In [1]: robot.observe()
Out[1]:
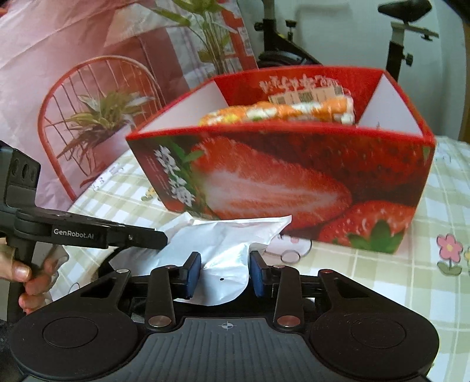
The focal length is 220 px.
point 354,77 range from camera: 24.4 cm
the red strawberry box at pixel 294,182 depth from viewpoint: 17.1 cm
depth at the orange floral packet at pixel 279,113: 21.6 cm
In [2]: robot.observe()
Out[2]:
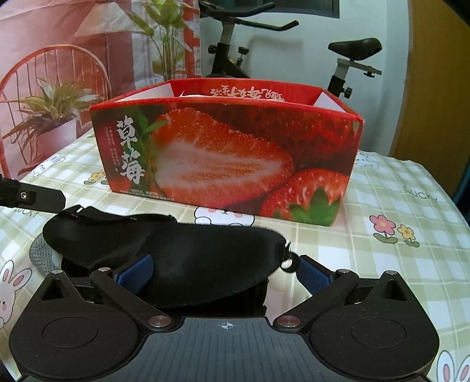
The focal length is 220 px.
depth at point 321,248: 21.0 cm
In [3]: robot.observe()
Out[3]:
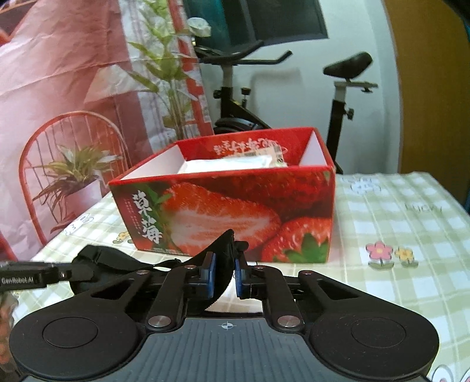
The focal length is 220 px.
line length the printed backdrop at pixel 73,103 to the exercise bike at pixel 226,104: 79.1 cm
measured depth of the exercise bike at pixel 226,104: 109.9 cm
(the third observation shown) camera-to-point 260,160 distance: 30.9 cm
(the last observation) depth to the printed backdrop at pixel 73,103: 52.3 cm
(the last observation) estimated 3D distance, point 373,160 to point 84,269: 138.0 cm
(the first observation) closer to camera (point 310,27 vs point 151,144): point 151,144
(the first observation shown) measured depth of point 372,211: 14.8 cm
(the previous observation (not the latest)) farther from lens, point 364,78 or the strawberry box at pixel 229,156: point 364,78
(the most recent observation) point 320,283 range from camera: 7.8 cm
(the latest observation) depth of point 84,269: 20.1 cm
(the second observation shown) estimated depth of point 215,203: 25.6 cm
